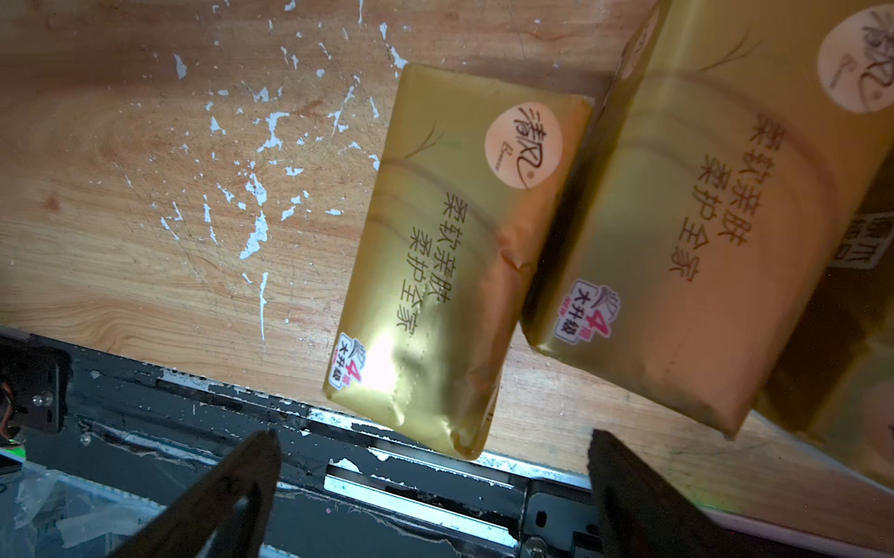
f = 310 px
Input: Move the jaws to point at the gold tissue packs: how far each way? (Unit: cm) Leave out the unit. Count right and down as positive.
Output: 0.4, -3.3
Input: How far forward is the gold tissue packs, measured from the fingertips along where the gripper points? (Unit: cm) Leave out the unit.
Output: 5.6
